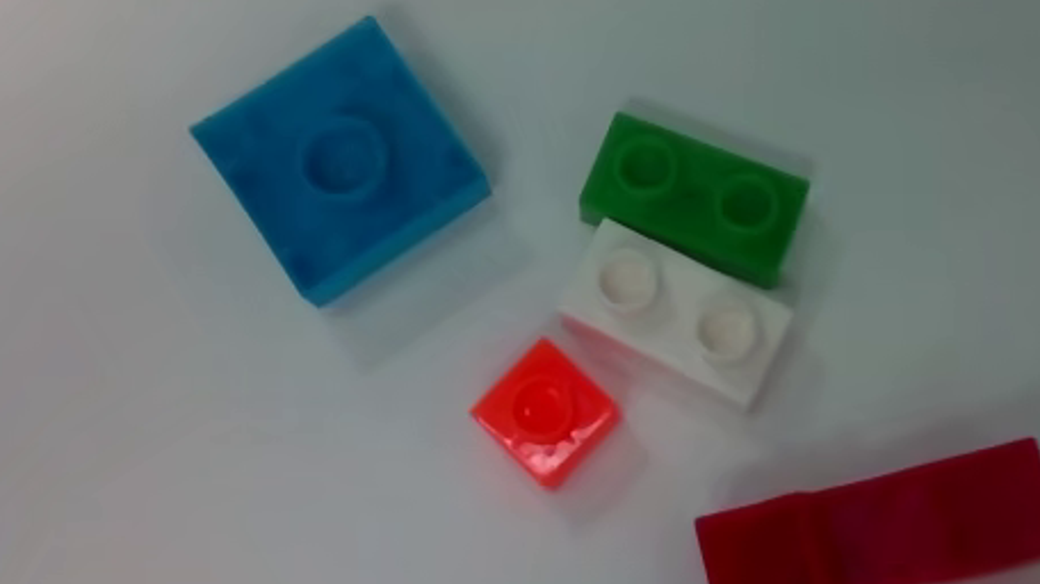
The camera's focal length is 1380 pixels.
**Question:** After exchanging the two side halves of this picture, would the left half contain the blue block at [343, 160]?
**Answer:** No

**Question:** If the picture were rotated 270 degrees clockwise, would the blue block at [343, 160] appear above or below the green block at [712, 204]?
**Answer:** Below

